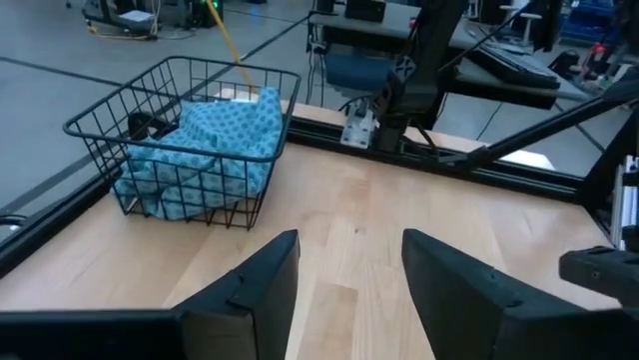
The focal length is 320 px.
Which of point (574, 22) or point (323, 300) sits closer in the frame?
point (323, 300)

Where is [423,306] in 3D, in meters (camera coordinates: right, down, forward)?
(0.028, 0.034, 0.090)

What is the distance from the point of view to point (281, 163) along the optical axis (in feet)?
1.754

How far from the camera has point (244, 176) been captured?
0.351 m

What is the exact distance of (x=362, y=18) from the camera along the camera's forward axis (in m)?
0.894

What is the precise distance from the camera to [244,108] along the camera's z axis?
0.508 metres

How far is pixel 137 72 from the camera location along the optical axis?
9.316ft

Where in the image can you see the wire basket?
(150, 100)

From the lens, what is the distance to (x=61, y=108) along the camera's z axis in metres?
2.205

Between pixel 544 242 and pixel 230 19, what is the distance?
4.901 m

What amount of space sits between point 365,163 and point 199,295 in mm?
519

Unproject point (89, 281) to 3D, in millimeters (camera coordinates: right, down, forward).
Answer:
(-235, 99, 323)

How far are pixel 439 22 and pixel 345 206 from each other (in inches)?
11.06

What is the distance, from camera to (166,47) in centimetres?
342.5

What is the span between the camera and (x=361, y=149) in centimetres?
57.6

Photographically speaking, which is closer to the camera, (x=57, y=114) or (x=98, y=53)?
(x=57, y=114)

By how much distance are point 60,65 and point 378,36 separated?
309.5 centimetres

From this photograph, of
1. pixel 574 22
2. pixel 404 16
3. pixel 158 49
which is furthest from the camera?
pixel 574 22
